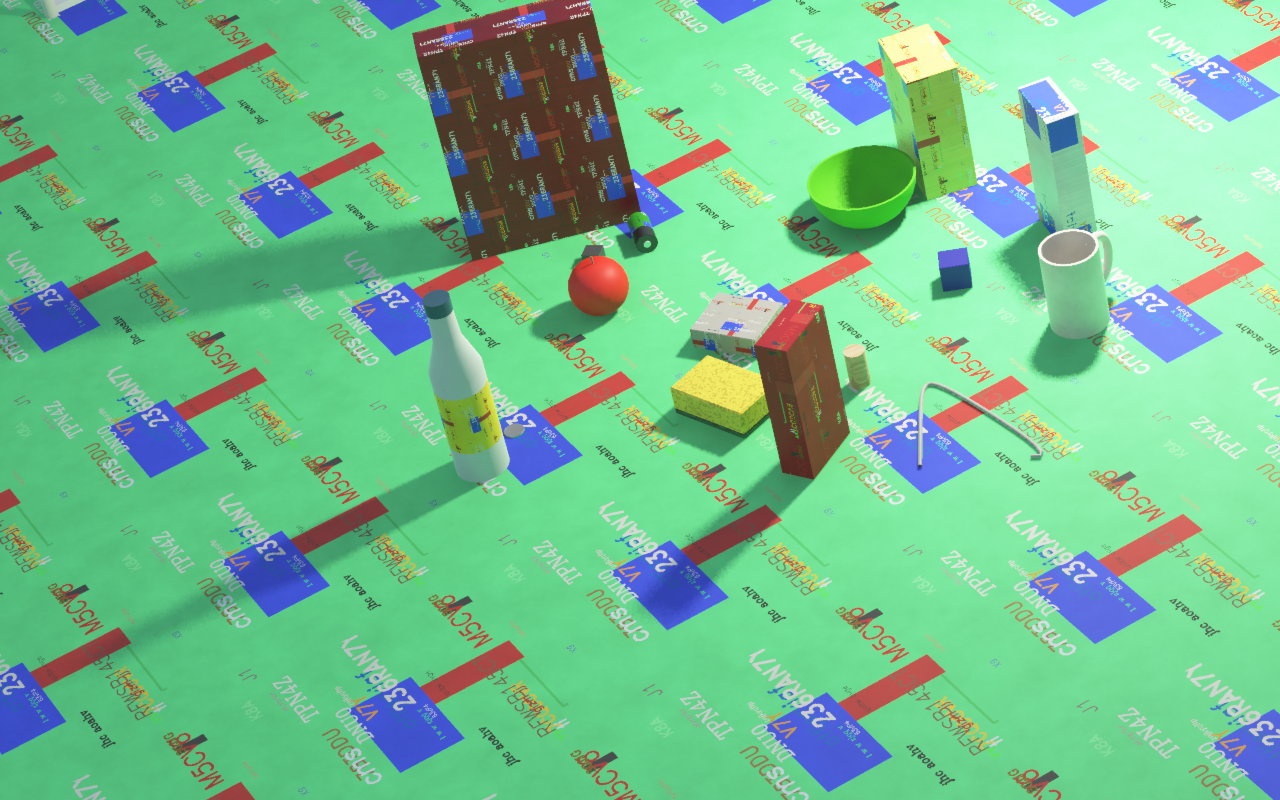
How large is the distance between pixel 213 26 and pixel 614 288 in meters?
0.960

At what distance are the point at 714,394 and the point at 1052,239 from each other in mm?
405

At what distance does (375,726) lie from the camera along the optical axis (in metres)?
4.099

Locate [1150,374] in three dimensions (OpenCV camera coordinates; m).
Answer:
(0.547, -0.027, 4.303)

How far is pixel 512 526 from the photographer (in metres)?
4.312

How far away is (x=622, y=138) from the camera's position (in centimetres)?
464.9

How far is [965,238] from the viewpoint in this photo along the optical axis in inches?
179.61

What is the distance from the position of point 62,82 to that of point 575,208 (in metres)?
0.876

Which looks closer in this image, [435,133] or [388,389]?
[388,389]

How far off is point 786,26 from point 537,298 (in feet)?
1.898

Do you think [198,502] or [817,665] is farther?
[198,502]

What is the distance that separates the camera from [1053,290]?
434.7cm

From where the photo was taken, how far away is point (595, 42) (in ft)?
14.986

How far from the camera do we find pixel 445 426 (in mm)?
4353

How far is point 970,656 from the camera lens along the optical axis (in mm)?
4006

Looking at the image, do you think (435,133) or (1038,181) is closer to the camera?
(1038,181)

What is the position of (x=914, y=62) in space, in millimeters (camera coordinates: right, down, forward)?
(312, -384, 4564)
